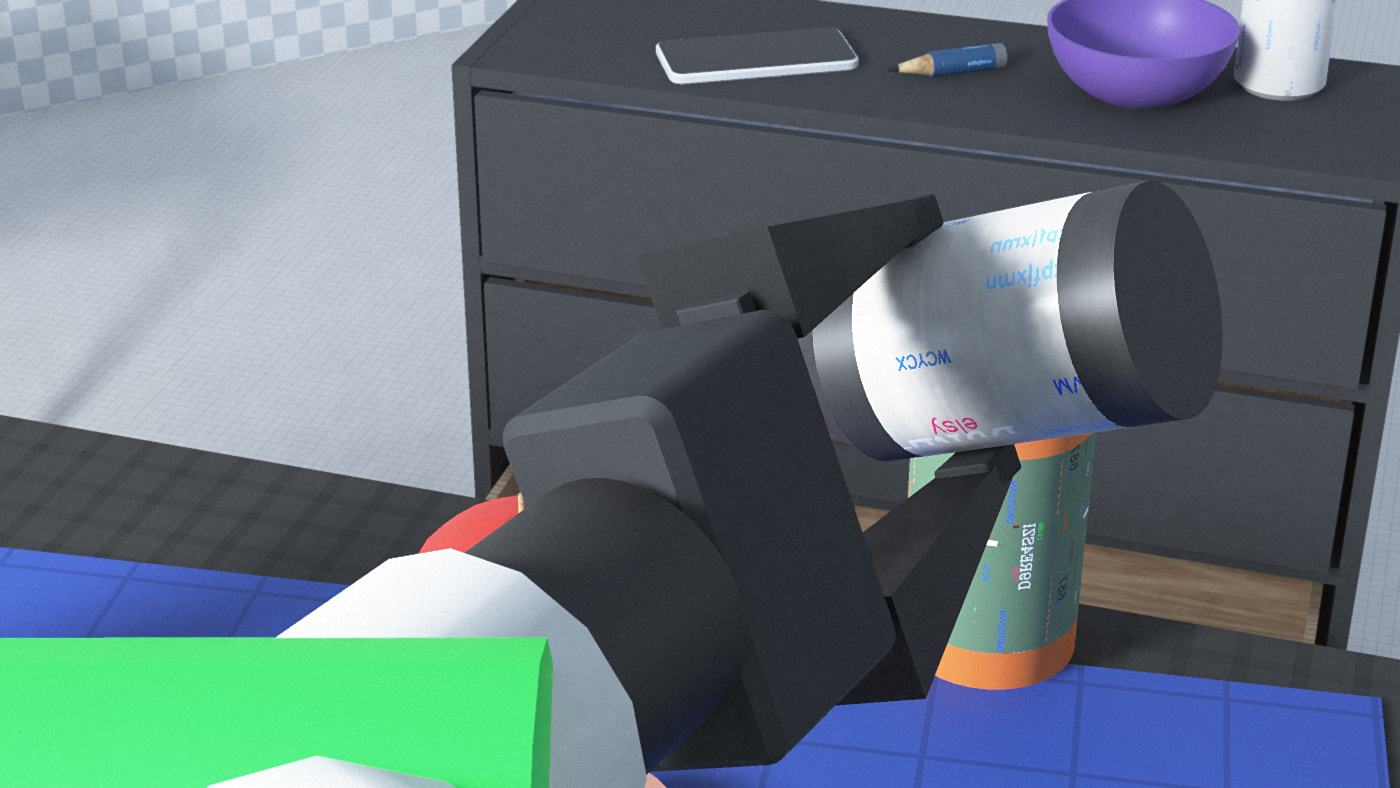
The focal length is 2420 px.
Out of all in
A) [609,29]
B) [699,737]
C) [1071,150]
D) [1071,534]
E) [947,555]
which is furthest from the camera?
[609,29]

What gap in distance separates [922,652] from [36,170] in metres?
2.80

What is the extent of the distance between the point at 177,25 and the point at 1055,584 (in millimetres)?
2785

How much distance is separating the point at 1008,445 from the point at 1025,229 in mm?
64

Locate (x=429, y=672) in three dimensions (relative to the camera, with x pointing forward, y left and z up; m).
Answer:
(0.390, 0.044, -0.045)

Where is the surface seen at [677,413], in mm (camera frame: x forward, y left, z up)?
(486, 5, -4)

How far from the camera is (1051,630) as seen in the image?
80.9 centimetres

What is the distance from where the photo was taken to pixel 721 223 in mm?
1806

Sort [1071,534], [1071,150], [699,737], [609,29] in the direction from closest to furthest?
[699,737] → [1071,534] → [1071,150] → [609,29]

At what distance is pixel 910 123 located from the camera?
173.3cm

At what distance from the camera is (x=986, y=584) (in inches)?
31.24

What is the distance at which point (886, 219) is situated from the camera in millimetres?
585

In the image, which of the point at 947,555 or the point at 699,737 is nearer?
the point at 699,737

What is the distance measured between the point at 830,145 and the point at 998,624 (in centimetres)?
98.0

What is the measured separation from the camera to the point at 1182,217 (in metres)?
0.60

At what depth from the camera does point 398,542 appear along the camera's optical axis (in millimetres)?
894

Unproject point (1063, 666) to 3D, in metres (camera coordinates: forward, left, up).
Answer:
(0.824, -0.124, -0.093)

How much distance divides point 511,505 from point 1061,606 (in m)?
0.19

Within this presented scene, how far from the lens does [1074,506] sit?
789 millimetres

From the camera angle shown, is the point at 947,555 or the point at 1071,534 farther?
the point at 1071,534

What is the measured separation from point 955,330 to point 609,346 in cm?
130.7

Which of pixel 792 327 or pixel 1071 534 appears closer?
pixel 792 327

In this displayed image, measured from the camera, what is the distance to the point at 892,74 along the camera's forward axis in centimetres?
180.7
